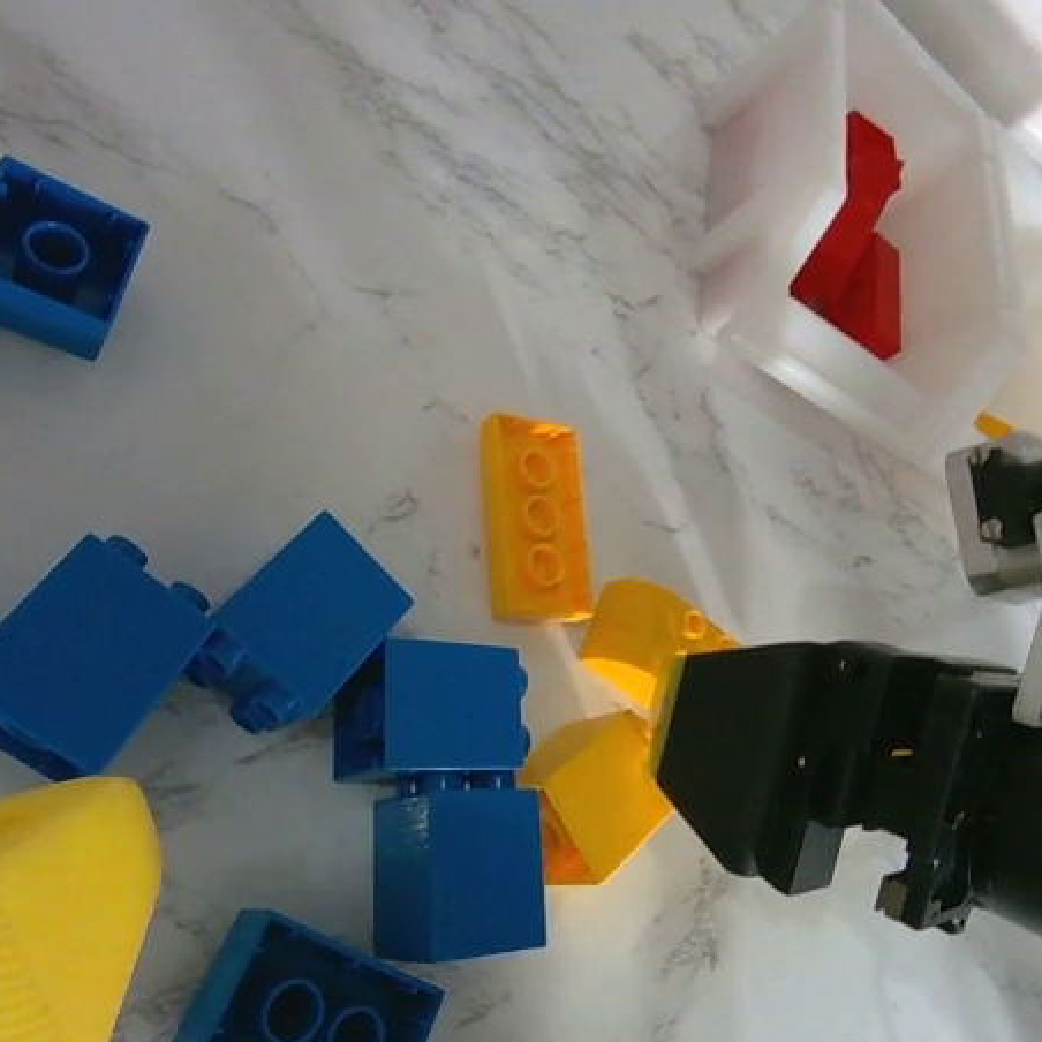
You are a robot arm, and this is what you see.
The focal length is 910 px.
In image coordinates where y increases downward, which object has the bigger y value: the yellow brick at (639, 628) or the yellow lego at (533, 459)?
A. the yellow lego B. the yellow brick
B.
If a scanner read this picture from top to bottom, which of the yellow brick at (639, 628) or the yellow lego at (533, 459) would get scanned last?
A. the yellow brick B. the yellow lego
A.
